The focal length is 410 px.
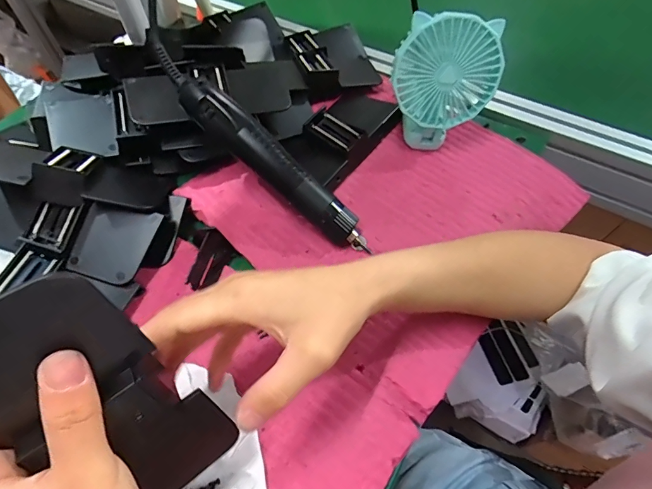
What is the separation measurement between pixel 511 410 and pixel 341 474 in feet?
2.545

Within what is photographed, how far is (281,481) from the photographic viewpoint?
28.7cm

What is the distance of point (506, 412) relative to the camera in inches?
36.28

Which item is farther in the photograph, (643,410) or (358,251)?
(358,251)

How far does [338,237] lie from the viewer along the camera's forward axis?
37.9cm

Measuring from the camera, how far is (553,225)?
42.2cm

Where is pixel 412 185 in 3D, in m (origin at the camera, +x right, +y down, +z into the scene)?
(0.089, -0.061, 0.429)

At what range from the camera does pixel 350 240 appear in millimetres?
386

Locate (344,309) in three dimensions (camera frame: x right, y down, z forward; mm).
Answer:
(10, 36, 230)

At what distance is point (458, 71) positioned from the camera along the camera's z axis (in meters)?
0.387

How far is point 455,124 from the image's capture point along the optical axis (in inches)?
16.61

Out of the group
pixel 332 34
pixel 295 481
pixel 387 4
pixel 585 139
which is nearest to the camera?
pixel 295 481

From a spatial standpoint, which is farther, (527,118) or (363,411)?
(527,118)

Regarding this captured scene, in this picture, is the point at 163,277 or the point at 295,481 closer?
the point at 295,481

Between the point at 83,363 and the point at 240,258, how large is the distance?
22.9 centimetres

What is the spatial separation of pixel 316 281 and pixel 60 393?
5.10 inches

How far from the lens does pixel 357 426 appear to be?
0.306 metres

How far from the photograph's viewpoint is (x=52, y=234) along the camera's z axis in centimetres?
34.4

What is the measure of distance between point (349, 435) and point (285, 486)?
0.186ft

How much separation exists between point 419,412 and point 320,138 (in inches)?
11.13

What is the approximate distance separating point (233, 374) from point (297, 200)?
0.535ft

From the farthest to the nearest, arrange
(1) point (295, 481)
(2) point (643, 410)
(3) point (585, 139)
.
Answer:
(3) point (585, 139)
(1) point (295, 481)
(2) point (643, 410)

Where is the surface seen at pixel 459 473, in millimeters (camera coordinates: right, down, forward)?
(157, 270, 483)
